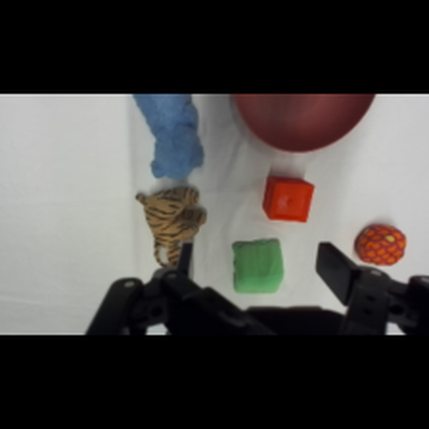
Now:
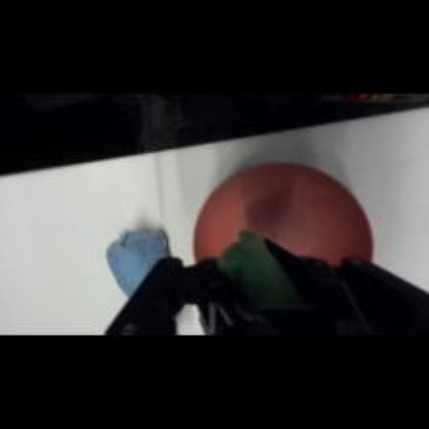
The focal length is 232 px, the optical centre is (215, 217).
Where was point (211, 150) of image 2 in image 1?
out of view
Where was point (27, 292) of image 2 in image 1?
[18, 131]
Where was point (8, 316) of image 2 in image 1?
out of view
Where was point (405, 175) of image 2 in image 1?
out of view
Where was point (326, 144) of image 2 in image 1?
out of view
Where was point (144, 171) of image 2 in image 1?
out of view
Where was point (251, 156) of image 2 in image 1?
out of view
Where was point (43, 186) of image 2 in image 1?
out of view
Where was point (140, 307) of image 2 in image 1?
on the gripper
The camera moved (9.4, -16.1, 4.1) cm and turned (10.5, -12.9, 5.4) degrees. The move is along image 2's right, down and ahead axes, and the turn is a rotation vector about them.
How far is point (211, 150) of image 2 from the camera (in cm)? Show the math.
In image 1: out of view, so can't triangulate
Estimated depth ≈ 28.5 cm
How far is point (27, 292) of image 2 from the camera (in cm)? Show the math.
In image 1: (18, 131)
Lens distortion: small
Without the rotation = (18, 131) rotated by (-10.5, 12.9, -5.4) degrees = (96, 198)
Parallax in y = 198 − 292 = -94 px
Pixels from centre = 198 − 217 = -19 px
Depth = (focal length × move down − pixels from centre × move ahead) ÷ parallax = (232 × (-16.1) − (-19) × 4.1) ÷ (-94) = (-3735.2 − (-77.9)) ÷ (-94) = -3657.3 ÷ (-94) = 38.9 cm
